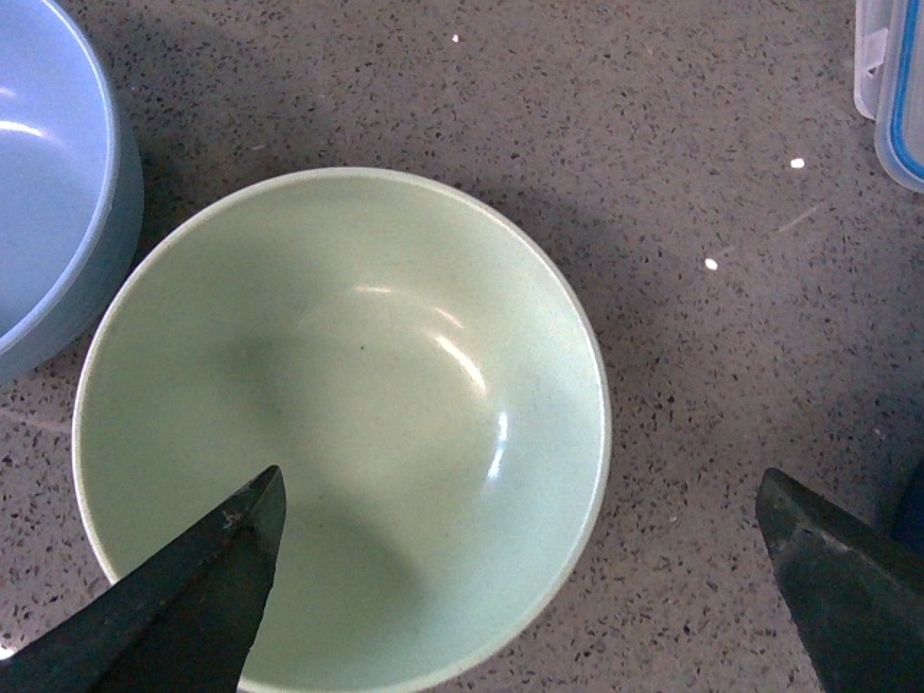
Query: how far is the bowl at 351,328 off the gripper centerline, left or right? Give it in centimeters. Reply in plain English.
Result: I need to move sideways to line up with the bowl at 351,328, and the move is 4.7 centimeters to the left.
